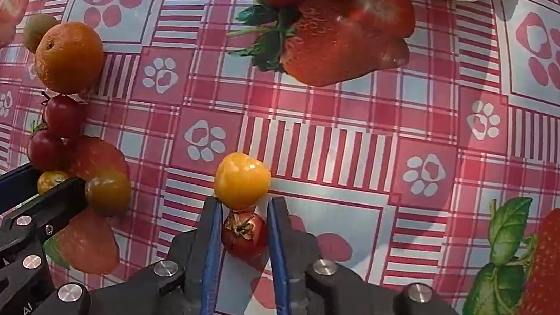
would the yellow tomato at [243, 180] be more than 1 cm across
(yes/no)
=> Yes.
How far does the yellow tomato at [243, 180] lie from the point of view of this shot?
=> 116 mm or so.
